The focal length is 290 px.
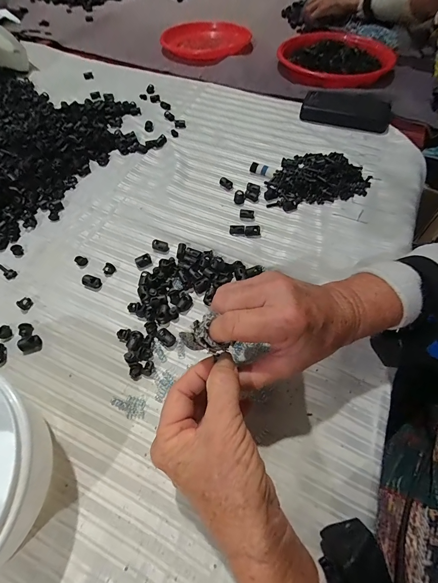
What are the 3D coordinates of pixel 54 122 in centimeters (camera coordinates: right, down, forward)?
(-27.8, -28.8, 49.2)

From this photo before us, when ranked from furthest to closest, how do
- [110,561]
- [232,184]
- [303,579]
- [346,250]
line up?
[232,184], [346,250], [110,561], [303,579]

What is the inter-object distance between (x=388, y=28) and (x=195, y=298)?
63.2 cm

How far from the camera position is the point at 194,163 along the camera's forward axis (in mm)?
470

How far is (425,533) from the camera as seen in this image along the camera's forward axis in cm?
25.8

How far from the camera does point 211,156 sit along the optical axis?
1.584 ft

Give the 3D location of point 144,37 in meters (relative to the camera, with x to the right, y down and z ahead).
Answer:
(-0.201, -0.683, 0.779)

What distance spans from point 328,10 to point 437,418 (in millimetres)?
746

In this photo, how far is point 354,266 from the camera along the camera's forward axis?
0.347m

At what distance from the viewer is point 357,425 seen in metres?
0.262

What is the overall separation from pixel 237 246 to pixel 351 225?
0.520 feet

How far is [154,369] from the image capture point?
292 millimetres

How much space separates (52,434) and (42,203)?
31.0cm

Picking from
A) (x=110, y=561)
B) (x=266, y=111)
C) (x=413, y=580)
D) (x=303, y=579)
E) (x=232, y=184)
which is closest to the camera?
(x=303, y=579)

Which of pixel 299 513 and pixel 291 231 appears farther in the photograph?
pixel 291 231

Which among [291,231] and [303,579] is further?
[291,231]

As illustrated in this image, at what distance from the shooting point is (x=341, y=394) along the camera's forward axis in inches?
10.82

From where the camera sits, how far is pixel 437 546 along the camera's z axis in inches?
9.56

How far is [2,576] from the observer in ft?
0.681

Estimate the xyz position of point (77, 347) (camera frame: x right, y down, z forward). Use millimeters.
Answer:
(-149, 59, 305)

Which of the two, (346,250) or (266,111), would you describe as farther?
(266,111)

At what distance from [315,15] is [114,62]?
1.472 feet

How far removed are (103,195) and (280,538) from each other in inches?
17.16
